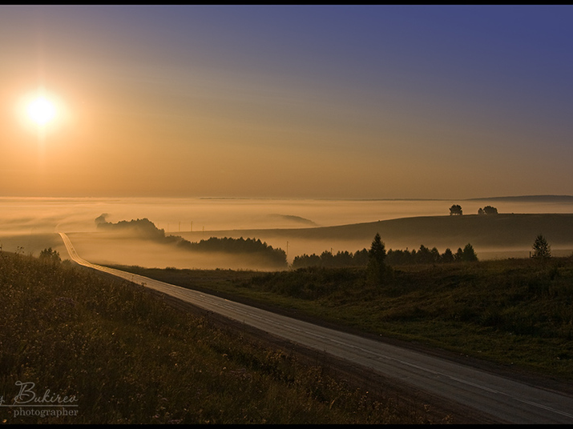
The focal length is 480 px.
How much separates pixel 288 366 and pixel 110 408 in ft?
25.1

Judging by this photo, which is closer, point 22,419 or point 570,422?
point 22,419

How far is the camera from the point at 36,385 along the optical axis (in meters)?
7.10

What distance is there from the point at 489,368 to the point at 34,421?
15.7 meters

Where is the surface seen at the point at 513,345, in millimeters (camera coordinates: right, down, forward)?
(9936, 5747, 20852)

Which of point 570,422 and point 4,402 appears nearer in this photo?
point 4,402

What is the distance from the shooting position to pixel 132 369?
27.3 ft

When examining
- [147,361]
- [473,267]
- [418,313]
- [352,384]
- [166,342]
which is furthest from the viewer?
[473,267]

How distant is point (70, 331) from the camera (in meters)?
9.56

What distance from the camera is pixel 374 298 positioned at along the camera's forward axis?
114ft

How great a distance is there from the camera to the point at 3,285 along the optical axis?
513 inches

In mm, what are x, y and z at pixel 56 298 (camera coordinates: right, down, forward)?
(-5953, 2171, 12289)

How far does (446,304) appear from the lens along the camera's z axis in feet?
93.6

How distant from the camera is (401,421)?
33.0ft

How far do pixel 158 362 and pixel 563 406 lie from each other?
1082cm

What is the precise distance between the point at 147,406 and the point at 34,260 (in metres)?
15.6

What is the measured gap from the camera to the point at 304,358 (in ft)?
58.7

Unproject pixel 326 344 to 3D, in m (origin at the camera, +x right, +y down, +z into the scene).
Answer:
(1.79, 5.81, 21.19)

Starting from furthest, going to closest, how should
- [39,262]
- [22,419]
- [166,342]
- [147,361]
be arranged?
[39,262], [166,342], [147,361], [22,419]

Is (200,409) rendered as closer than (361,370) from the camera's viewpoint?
Yes

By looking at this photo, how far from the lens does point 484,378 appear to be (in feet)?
51.5

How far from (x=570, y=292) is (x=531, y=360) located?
865 centimetres

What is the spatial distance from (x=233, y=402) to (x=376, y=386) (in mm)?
7432
